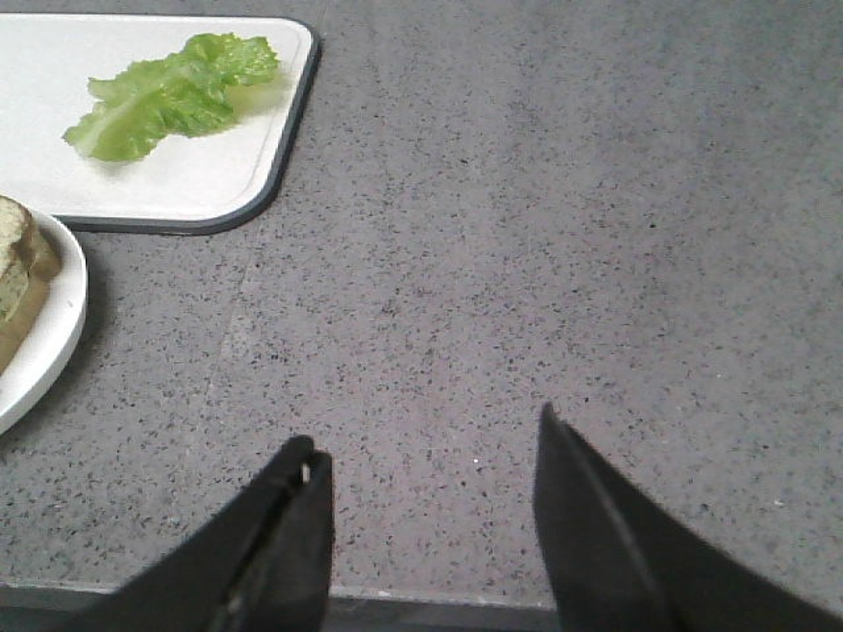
After a horizontal flip of this photo, the lettuce would be on which side of the gripper: right or left?
A. right B. left
-> A
Which way should a virtual pan shift the view, right or left, so that the lettuce drifts toward the centre?
A. right B. left
-> B
Pushing the plate located at (45, 349) rightward: does that bring it nearer the image centre?
A. yes B. no
-> A
Would tapping the plate located at (45, 349) from the left move it closer to the middle of the image?
A. yes B. no
-> A
